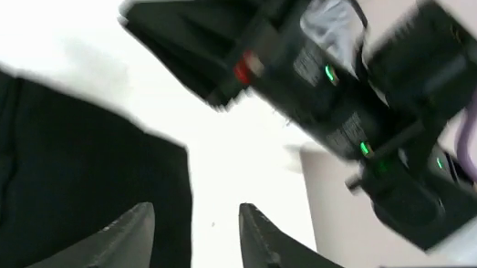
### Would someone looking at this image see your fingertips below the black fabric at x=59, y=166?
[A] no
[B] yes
B

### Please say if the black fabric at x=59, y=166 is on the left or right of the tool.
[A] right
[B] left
B

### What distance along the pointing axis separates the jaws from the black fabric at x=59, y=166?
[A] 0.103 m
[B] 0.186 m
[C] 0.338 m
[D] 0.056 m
A

